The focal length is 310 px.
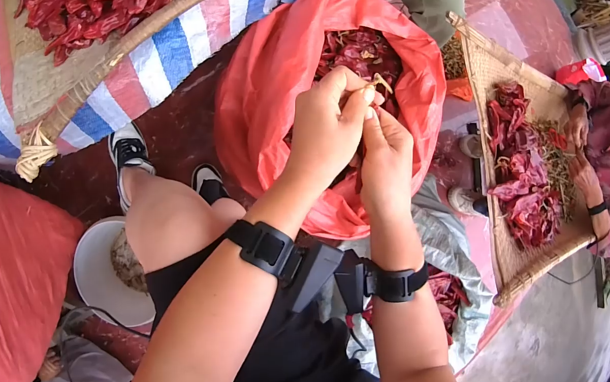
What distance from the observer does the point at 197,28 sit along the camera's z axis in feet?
1.554

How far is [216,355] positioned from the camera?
22.1 cm

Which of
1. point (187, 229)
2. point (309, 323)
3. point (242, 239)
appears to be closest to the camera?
point (242, 239)

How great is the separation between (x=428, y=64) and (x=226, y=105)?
0.438 meters

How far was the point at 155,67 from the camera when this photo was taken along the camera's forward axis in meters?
0.450

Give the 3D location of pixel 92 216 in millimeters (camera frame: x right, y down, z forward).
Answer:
(-619, 82, 756)

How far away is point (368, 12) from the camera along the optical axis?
590mm

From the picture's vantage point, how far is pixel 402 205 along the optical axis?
11.42 inches

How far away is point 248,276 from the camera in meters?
0.244

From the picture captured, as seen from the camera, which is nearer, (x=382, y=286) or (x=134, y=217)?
(x=382, y=286)

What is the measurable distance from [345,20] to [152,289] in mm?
630

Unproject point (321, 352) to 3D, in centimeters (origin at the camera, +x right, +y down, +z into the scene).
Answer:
(1.7, 19.3, 33.8)

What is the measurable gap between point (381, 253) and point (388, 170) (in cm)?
8.6

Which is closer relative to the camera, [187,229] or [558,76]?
[187,229]

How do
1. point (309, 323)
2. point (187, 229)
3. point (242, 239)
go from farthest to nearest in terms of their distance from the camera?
point (309, 323), point (187, 229), point (242, 239)

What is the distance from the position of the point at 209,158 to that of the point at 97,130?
0.444 m

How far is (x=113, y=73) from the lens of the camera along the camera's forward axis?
418mm

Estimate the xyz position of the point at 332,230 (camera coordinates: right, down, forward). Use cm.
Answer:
(5.1, 7.5, 58.1)

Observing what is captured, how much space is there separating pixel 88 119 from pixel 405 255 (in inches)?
21.25

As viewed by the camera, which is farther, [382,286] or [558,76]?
[558,76]

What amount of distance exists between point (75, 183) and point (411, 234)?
919 millimetres

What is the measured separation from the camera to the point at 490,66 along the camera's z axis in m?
0.612

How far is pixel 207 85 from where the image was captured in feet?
2.943
